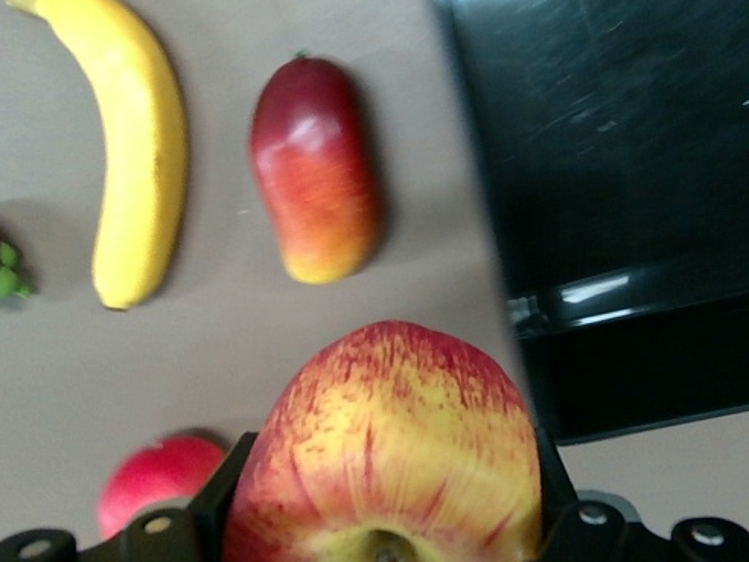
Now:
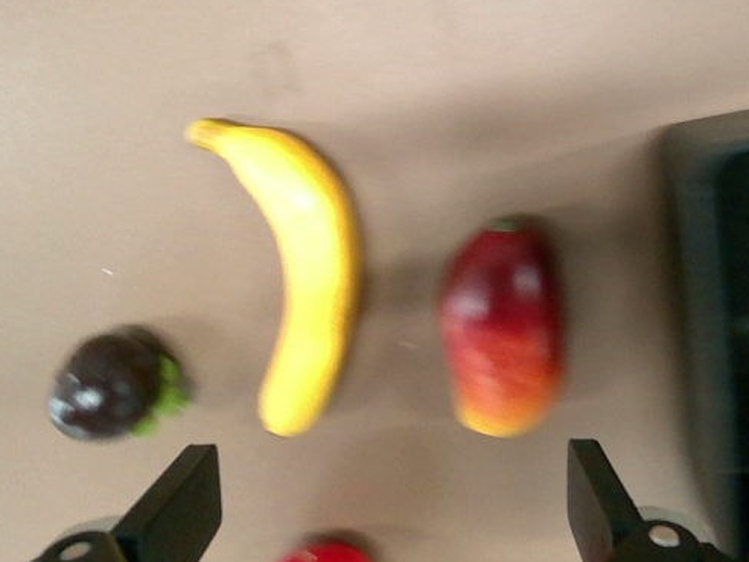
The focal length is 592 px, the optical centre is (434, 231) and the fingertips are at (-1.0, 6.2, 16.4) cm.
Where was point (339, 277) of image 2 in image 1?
[152, 122]
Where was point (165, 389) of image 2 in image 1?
out of view
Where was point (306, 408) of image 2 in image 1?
[136, 271]
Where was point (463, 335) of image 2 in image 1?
[266, 164]
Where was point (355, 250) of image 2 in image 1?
[170, 100]
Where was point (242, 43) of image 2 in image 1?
out of view
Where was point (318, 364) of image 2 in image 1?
[142, 219]
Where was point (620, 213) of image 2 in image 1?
[421, 56]
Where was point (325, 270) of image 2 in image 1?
[139, 118]
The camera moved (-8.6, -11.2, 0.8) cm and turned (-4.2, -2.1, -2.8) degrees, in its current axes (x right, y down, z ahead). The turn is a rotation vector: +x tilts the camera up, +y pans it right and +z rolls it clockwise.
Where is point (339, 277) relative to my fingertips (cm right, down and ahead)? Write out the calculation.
Match in image 1: (152, 122)
Lens distortion: small
With the camera's turn undone = (152, 122) rotated by (4.2, 2.1, 2.8) degrees = (180, 65)
Disparity in y = 65 - 277 = -212 px
Pixels from centre = 65 - 231 = -166 px
Depth = (focal length × move down - pixels from centre × move ahead) / disparity = (592 × (-11.2) - (-166) × 0.8) / (-212) = (-6630.4 - (-132.8)) / (-212) = -6497.6 / (-212) = 30.6 cm
Right of the camera = (x - centre x) × depth / focal length = (339 - 434) × 30.6 / 592 = -4.9 cm
Down from the camera = (y - centre y) × depth / focal length = (277 - 231) × 30.6 / 592 = 2.4 cm
Offset = (right, down, depth) - fingertips = (-4.9, 2.4, 30.6) - (-1.0, 6.2, 16.4) = (-3.9, -3.8, 14.2) cm
If I closed now, would that point be between the fingertips? no
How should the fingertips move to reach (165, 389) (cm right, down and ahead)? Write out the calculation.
Match in image 1: out of view, so can't triangulate
Estimated depth ≈ 35.6 cm
Right of the camera = (x - centre x) × depth / focal length = (165 - 434) × 35.6 / 592 = -16.2 cm
Down from the camera = (y - centre y) × depth / focal length = (389 - 231) × 35.6 / 592 = 9.5 cm
Offset = (right, down, depth) - fingertips = (-16.2, 9.5, 35.6) - (-1.0, 6.2, 16.4) = (-15.2, 3.3, 19.2) cm
If I closed now, would that point be between the fingertips? no
